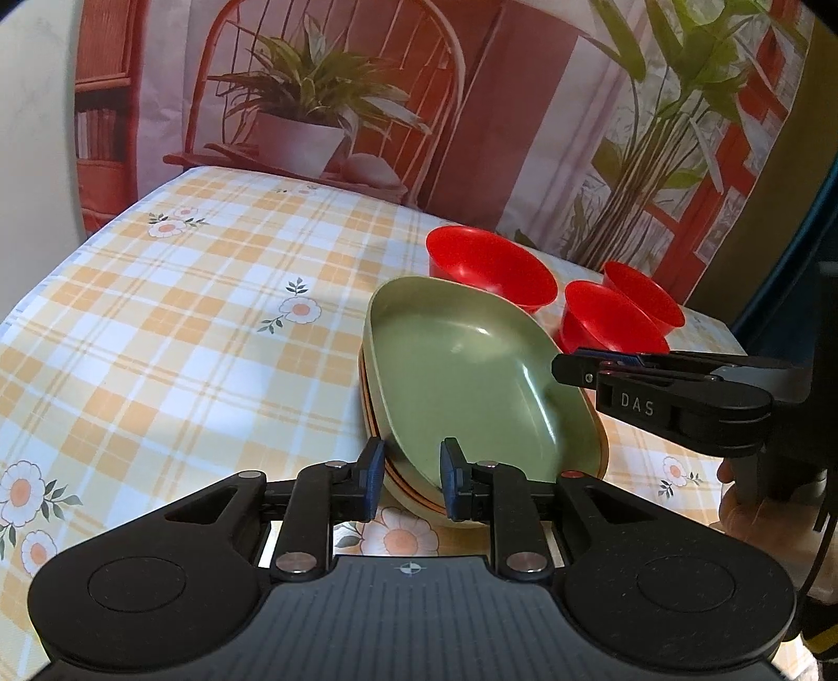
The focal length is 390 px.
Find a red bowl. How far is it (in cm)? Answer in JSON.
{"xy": [470, 256], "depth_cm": 35.6}
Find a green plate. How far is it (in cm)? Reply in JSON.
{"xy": [458, 362], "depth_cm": 23.3}
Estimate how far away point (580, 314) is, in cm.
35.4
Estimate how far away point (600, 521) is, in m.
0.068
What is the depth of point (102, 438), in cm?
16.5
